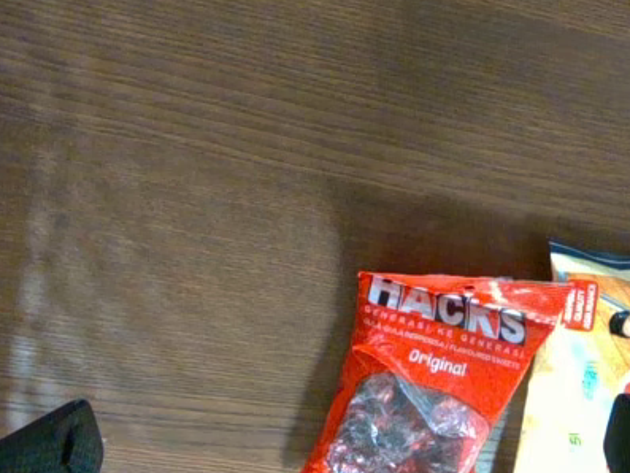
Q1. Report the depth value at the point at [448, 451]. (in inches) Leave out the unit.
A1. 10.7

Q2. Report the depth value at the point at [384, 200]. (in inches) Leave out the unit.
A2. 11.5

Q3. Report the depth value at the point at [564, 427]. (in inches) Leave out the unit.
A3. 11.4

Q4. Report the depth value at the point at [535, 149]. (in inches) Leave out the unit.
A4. 11.3

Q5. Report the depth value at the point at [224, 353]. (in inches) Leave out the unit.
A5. 11.9

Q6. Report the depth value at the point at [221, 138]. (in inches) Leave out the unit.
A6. 11.3

